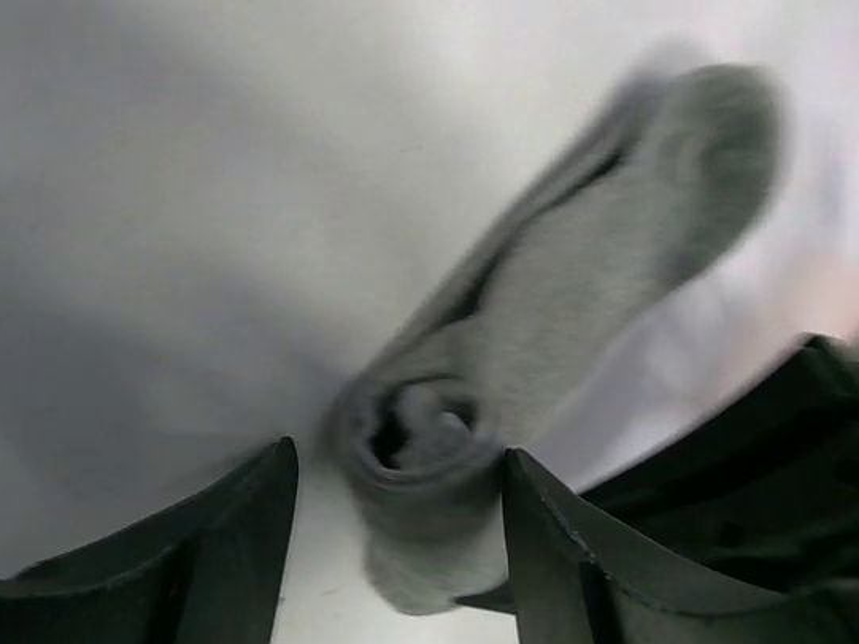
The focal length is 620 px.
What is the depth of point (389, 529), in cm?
16.1
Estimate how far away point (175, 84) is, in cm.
10.1
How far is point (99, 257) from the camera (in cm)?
10.6
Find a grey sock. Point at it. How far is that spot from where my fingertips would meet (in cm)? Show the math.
Where the fingertips would meet: pixel (398, 458), depth ≈ 14.9 cm
Grey sock: pixel (656, 194), depth ≈ 17.3 cm
Forward = object depth - fingertip depth = 17.3 - 14.9 = 2.4 cm
Right of the fingertips ≈ 7.1 cm
Down from the fingertips ≈ -7.1 cm
Total distance = sqrt(forward^2 + right^2 + down^2) = sqrt(2.4^2 + 7.1^2 + (-7.1)^2) = 10.3 cm
